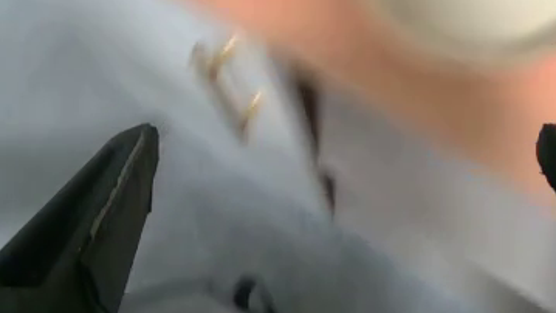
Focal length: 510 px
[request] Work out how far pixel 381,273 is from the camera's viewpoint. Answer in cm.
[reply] 95.0
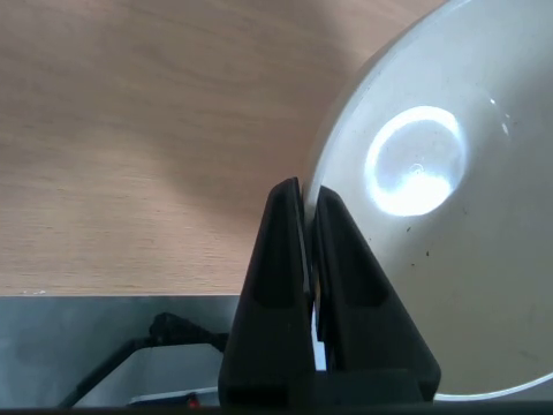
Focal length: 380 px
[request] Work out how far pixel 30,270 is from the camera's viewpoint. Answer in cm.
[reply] 13.6
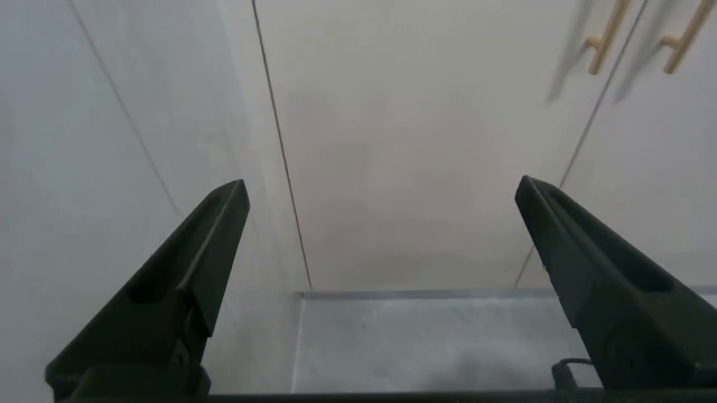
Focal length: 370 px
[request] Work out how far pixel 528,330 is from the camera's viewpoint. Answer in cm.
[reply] 76.0
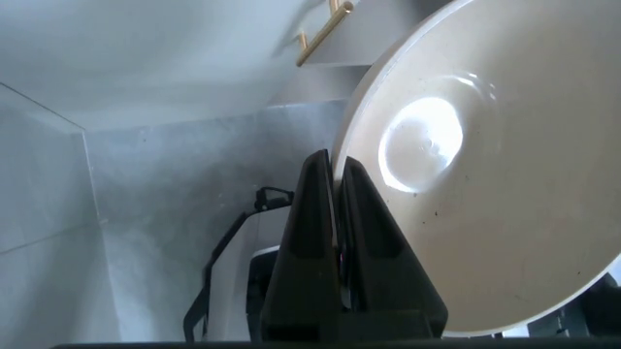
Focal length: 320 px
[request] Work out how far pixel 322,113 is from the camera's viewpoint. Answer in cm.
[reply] 101.3
